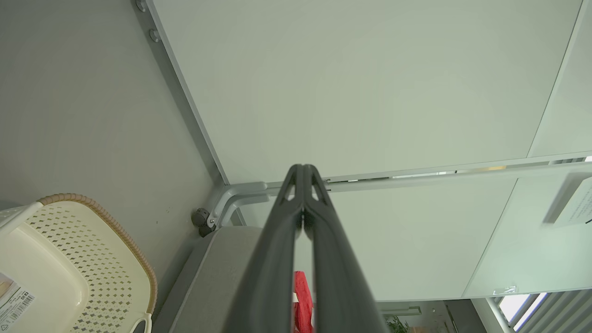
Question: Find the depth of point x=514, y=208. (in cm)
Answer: 92.0

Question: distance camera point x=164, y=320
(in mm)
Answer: 537

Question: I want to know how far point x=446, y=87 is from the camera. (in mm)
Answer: 670

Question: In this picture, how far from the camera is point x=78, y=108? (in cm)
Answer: 46.7

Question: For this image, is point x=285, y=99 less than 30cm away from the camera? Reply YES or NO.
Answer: NO

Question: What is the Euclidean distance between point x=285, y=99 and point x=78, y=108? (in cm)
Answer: 51.5

